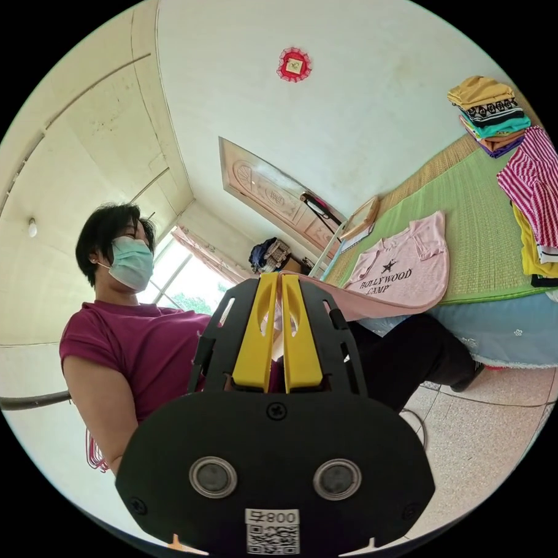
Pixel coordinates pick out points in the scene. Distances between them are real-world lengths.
### I want to know how far the point at (309, 200) is from the point at (259, 269). Roughly is fine.
around 1.6 meters

### What distance separates the point at (259, 269) from the camera? Roughly is fine.
around 3.0 meters

### Work out which of the point at (143, 165) and the point at (237, 371) is closer to the camera.
the point at (237, 371)

### Is the point at (300, 355) nearer to the camera than the point at (294, 188), or the other way round?
the point at (300, 355)

### How much distance separates the camera from the point at (317, 306)? Roughly is fine.
around 0.1 meters

### the point at (309, 200) further than 3.8 meters from cam
Reply YES or NO.
NO

### How far from the point at (294, 188) is the point at (300, 355)? Roughly is fine.
around 2.0 meters

